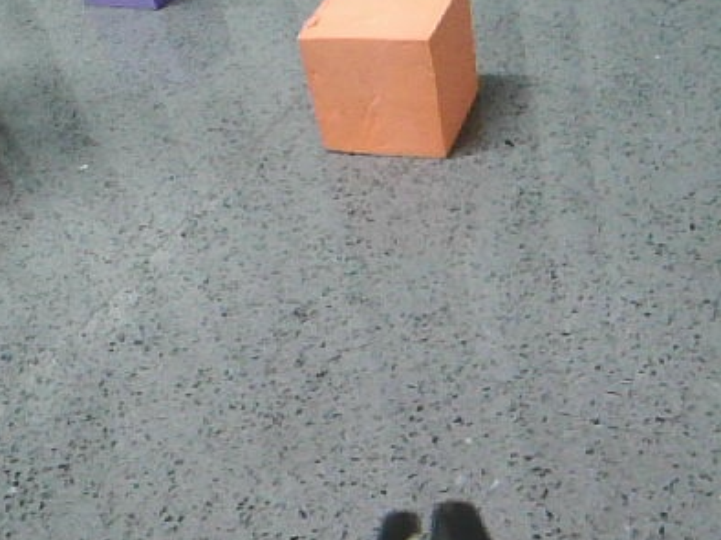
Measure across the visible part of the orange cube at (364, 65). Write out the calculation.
Actual size ≈ 8.2 cm
Endpoints: (304, 65), (474, 65)
Size in the image = 474 - 304 = 170 px
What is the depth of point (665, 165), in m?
0.387
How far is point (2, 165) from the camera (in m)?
0.464
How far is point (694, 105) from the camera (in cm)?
41.7
